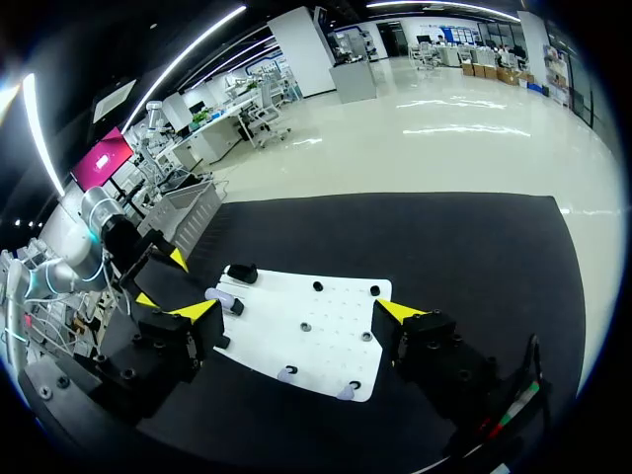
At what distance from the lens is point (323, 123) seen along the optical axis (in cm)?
294.8

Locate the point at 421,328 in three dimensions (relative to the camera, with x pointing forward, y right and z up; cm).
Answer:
(6.5, 4.5, -3.8)

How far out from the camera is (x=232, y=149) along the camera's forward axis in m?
3.859

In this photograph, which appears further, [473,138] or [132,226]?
[473,138]

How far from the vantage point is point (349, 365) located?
20.3 centimetres

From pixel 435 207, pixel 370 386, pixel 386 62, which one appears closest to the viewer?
pixel 370 386

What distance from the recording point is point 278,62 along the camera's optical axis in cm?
423.2

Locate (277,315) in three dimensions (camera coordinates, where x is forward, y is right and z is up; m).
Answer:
(0.282, -0.038, -0.122)

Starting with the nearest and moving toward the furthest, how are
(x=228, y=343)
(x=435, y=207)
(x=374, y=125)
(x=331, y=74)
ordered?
1. (x=228, y=343)
2. (x=435, y=207)
3. (x=374, y=125)
4. (x=331, y=74)

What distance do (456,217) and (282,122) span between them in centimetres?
415.0

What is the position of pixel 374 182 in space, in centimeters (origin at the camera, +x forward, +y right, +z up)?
(159.3, 56.7, 39.3)

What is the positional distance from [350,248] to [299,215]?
137 mm

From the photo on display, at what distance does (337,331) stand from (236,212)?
394mm

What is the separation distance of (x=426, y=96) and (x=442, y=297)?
3.735 meters

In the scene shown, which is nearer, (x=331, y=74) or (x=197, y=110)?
(x=331, y=74)

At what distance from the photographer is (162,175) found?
2.307 m

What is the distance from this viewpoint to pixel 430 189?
1291mm

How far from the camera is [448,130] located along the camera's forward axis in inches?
65.70

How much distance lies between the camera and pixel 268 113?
9.988ft

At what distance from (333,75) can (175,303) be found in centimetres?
413.8

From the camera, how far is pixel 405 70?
147.55 inches

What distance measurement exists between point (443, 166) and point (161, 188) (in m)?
3.090
